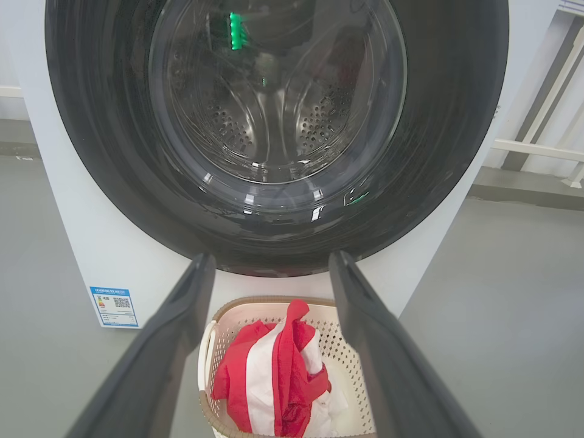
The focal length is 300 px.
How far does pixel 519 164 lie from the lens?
155.5cm

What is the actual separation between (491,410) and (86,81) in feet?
2.788

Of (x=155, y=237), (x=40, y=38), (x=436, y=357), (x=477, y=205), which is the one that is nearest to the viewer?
(x=40, y=38)

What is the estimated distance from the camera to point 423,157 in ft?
1.271

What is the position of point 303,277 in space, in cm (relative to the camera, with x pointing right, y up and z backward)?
(2.0, -10.4, -54.3)

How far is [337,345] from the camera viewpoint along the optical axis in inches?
22.78

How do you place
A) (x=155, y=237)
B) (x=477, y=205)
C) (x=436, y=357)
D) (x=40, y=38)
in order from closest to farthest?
(x=40, y=38)
(x=155, y=237)
(x=436, y=357)
(x=477, y=205)

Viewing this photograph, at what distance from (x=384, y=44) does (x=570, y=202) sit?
1.579m

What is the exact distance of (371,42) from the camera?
0.338 m

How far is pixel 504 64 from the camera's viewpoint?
327 mm

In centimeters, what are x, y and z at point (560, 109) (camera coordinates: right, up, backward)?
(119.5, 48.7, -134.6)

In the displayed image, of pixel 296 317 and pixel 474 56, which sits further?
pixel 296 317

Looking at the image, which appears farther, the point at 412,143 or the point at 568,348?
the point at 568,348

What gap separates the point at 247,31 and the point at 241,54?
28 millimetres

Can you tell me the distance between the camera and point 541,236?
46.70 inches

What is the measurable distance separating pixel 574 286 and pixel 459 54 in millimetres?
1009

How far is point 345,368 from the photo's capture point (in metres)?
0.579

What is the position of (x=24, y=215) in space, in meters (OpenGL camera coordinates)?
(-0.798, 0.009, -0.815)

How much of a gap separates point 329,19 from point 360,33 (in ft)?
0.127

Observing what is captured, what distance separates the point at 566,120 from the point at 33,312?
2056 mm

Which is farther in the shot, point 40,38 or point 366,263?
point 366,263

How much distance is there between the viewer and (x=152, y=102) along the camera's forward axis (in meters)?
0.367

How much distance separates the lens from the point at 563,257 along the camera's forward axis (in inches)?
42.41
